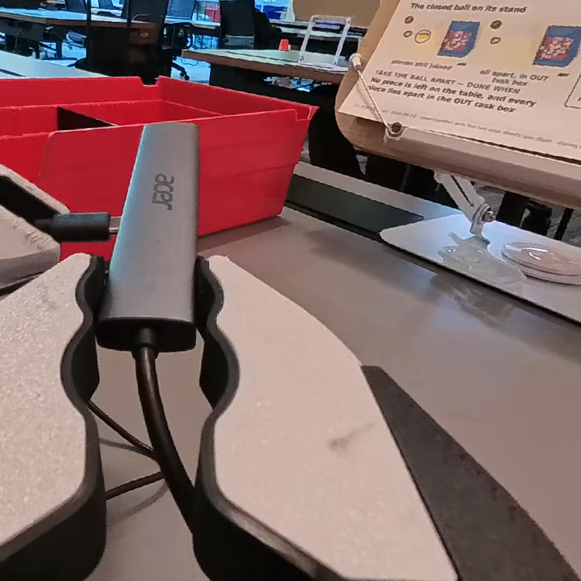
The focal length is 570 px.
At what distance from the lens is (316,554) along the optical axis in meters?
0.068

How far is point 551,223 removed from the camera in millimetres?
2625

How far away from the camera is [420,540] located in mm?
73

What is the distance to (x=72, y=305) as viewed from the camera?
0.100 m

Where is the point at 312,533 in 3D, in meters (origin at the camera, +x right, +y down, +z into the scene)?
(0.001, 0.029, 0.070)

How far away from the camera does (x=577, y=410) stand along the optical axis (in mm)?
351

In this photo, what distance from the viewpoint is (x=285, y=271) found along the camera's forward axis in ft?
1.477

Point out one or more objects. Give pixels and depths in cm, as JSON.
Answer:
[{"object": "hub", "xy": [154, 229], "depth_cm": 14.2}]

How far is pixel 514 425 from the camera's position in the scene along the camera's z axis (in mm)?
325

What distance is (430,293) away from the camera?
0.461m

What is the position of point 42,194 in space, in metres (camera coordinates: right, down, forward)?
(-0.070, -0.027, 0.147)
